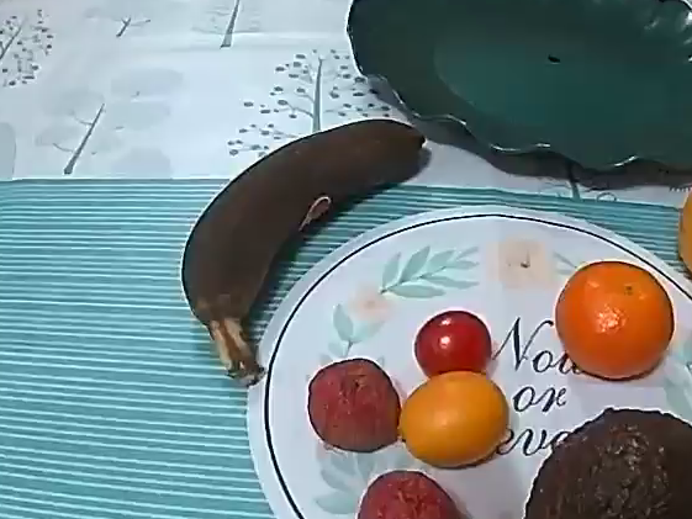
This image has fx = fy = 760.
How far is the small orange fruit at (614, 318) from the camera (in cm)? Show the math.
Real size ≈ 4.4 cm
Edge pixels: (614, 261), (614, 379)
Size in pixels = 379 - 261 = 118 px
Depth = focal length · real size / size in pixels = 760 · 4.4 / 118 = 28.3 cm
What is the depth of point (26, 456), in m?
0.26
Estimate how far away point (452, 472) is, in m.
0.26
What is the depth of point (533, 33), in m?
0.43
